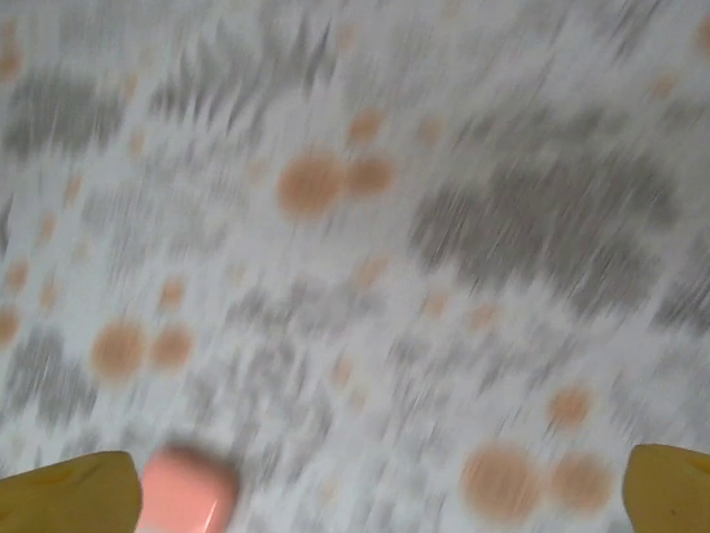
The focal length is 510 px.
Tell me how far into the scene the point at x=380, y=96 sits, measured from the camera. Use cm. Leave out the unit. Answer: 35.7
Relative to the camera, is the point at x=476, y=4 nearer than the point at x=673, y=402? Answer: No.
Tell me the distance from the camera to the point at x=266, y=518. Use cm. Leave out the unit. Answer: 29.0
